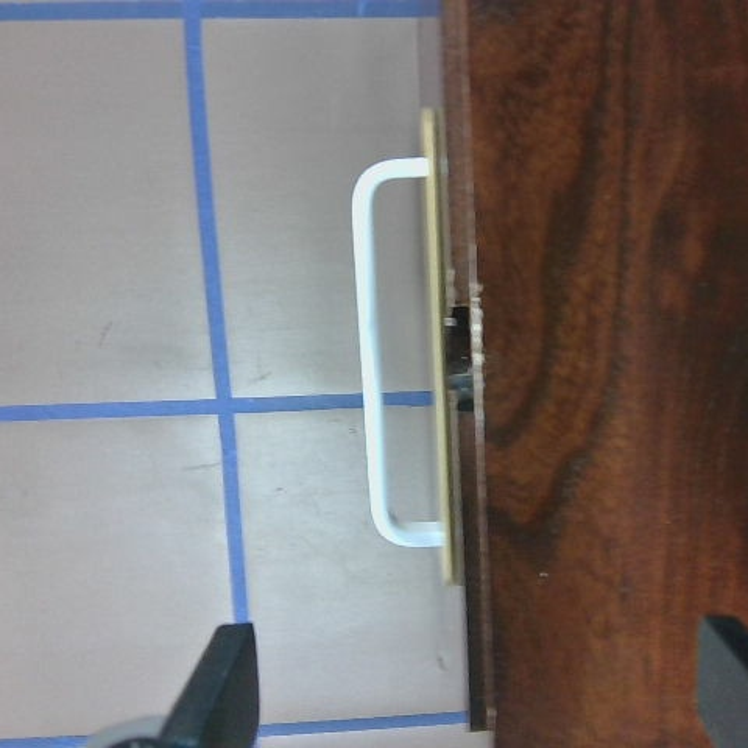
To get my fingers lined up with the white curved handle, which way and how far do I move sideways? 0.8 in left
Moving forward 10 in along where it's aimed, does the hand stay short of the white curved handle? no
